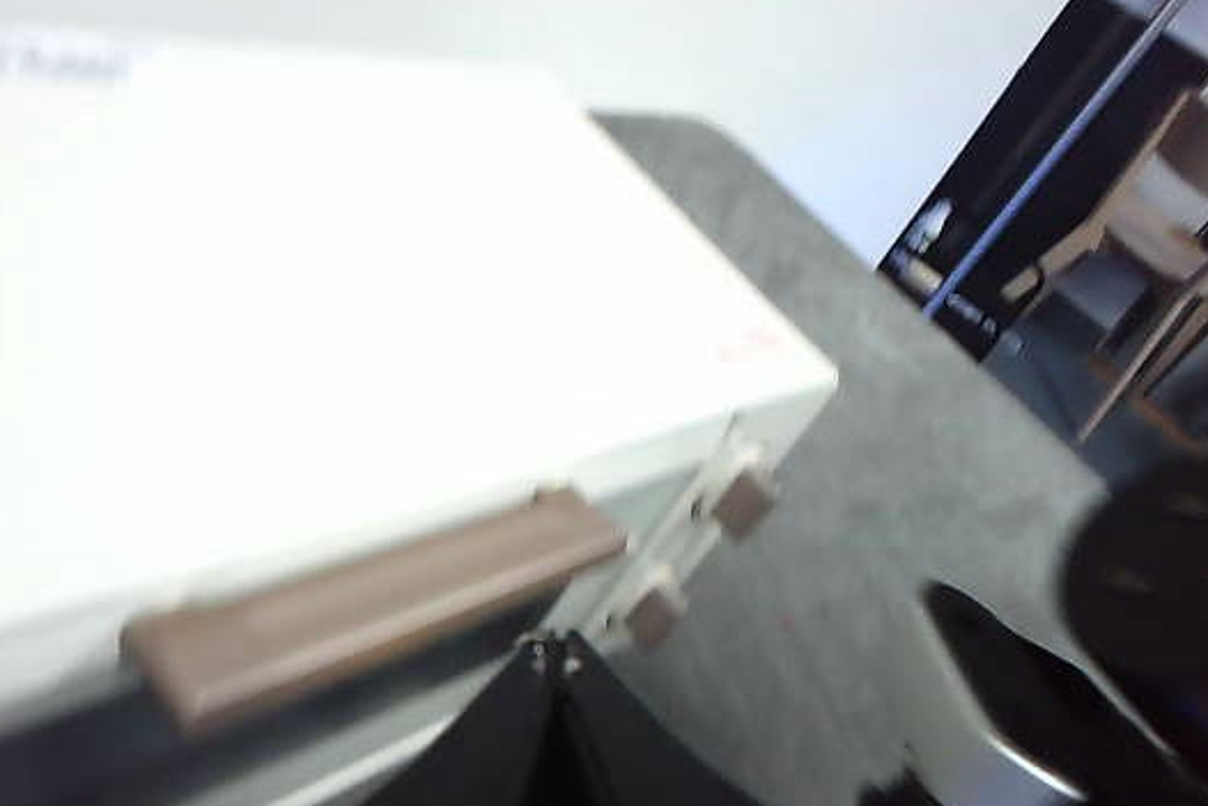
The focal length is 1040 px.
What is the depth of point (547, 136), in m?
0.44
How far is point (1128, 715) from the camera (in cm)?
19.1
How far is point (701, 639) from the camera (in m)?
0.57
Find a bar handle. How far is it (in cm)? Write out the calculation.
Location: (380, 605)
Edge pixels: (362, 556), (395, 656)
Size in the image = sqrt((395 - 362)^2 + (656 - 556)^2) = 105 px
True size ≈ 2.6 cm
Depth = focal length * true size / size in the image = 1040 * 2.6 / 105 = 25.8 cm
